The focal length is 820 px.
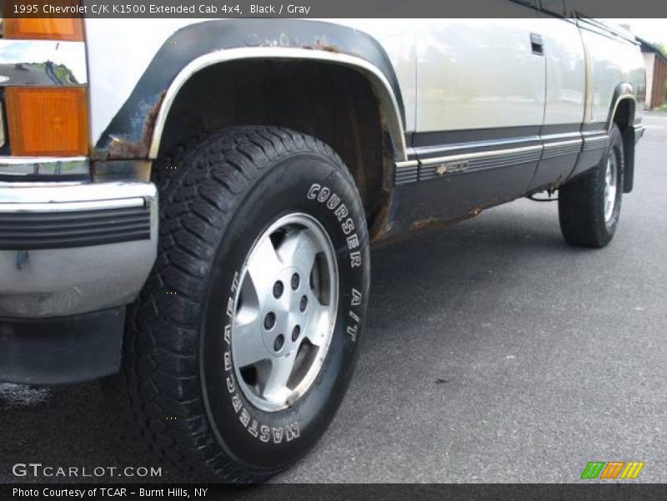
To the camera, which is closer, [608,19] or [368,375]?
[368,375]

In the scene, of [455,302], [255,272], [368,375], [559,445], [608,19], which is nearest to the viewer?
[255,272]

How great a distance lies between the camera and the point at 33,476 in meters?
2.38

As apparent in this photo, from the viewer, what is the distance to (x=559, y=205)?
225 inches

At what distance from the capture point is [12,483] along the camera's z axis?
2.33m

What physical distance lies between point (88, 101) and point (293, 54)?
0.63 metres

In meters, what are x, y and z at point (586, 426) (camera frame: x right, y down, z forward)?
(0.88, 0.61, 2.86)

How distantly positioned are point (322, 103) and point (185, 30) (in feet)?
3.21

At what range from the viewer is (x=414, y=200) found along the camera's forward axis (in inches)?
118

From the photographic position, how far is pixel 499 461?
258cm

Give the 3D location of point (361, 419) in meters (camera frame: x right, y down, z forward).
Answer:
(0.10, 0.58, 2.85)

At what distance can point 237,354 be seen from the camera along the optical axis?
2236 mm

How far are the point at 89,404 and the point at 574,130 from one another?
3.03 meters

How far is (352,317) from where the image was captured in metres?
2.65

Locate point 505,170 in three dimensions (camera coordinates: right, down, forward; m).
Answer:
(0.77, -0.36, 3.69)

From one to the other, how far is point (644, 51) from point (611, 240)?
123 feet

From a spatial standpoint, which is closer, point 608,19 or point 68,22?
point 68,22

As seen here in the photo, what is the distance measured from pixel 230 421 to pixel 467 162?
1611 millimetres

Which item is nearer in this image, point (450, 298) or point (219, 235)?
point (219, 235)

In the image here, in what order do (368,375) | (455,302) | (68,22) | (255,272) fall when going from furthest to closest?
(455,302) > (368,375) > (255,272) > (68,22)

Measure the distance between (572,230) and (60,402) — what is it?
3.89 m

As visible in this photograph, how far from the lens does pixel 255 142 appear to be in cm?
221

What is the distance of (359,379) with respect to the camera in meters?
3.24
